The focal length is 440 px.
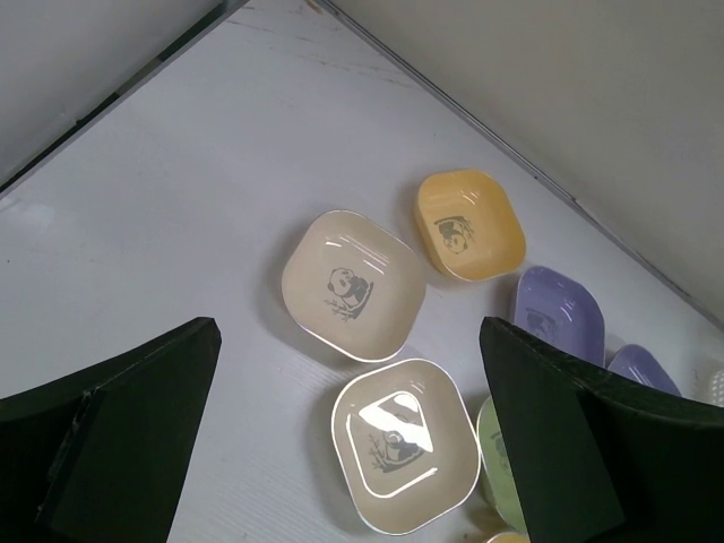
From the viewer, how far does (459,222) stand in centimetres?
56.8

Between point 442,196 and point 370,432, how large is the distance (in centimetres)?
29.8

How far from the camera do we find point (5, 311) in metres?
0.35

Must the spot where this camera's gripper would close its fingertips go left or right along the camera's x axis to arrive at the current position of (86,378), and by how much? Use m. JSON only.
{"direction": "left", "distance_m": 0.053}

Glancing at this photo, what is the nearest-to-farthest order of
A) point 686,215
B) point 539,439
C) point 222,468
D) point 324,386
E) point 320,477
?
1. point 539,439
2. point 222,468
3. point 320,477
4. point 324,386
5. point 686,215

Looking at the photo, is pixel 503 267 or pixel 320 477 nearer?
pixel 320 477

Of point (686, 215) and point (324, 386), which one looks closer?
point (324, 386)

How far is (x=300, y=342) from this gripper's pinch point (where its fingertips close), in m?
0.29

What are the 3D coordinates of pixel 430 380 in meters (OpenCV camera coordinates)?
(0.067, 0.106, 0.457)

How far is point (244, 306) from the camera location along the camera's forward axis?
16.66 inches

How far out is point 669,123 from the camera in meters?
0.55

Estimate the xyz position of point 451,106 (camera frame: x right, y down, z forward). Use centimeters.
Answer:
(12.6, -24.8, 64.0)

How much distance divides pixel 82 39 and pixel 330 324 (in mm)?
363

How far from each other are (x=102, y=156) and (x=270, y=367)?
10.06 inches

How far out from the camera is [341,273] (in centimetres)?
47.3

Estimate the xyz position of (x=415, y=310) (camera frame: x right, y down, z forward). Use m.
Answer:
(0.053, 0.034, 0.466)

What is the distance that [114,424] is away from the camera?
0.292 feet

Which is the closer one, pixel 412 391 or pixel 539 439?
pixel 539 439

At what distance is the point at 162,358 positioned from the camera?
0.11 m

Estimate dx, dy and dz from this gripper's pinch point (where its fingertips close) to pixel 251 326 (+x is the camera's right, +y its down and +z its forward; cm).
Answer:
(-10.2, 3.0, 27.0)

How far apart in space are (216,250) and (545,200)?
1.566 ft

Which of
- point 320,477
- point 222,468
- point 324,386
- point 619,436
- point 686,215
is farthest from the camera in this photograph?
point 686,215

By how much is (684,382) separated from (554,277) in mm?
285

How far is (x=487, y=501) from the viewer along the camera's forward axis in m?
0.46

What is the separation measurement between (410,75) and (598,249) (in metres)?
0.38

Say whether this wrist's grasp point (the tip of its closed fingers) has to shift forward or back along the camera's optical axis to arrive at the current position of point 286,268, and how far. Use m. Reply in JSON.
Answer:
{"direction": "forward", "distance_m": 0.275}

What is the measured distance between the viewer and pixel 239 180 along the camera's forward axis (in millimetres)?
464
